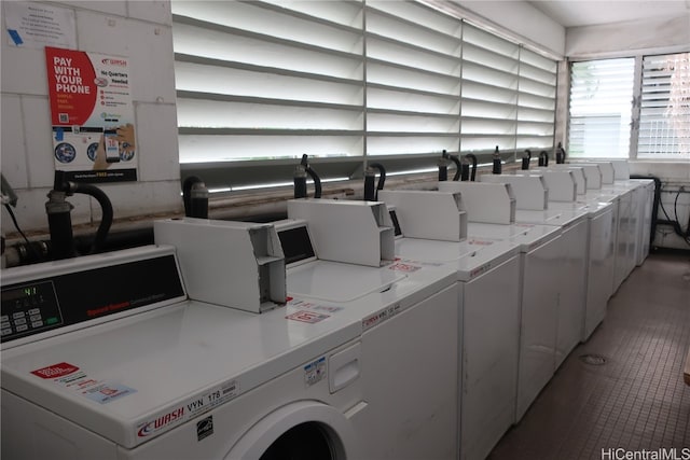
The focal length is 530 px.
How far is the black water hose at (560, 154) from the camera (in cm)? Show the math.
Edge pixels: (560, 142), (560, 164)
True size: about 26.3 cm
Size in pixels = 164 - 142 = 22 px
Depth = focal length * true size / size in pixels = 530 * 26.3 / 22 = 633.6 cm
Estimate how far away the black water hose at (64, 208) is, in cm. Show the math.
Edge pixels: (59, 170), (59, 259)
True size: about 26.0 cm
Size in pixels = 259 - 170 = 89 px
Depth = focal length * true size / size in pixels = 530 * 26.0 / 89 = 154.8 cm
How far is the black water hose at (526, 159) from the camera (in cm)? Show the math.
Edge pixels: (528, 149), (524, 170)
True size: about 20.4 cm
Size in pixels = sqrt((528 - 524)^2 + (170 - 149)^2) = 21 px
Depth = focal length * true size / size in pixels = 530 * 20.4 / 21 = 514.9 cm
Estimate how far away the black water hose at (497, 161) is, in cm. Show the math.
Edge pixels: (497, 145), (497, 174)
True size: about 24.1 cm
Size in pixels = 174 - 145 = 29 px
Depth = focal length * true size / size in pixels = 530 * 24.1 / 29 = 440.4 cm
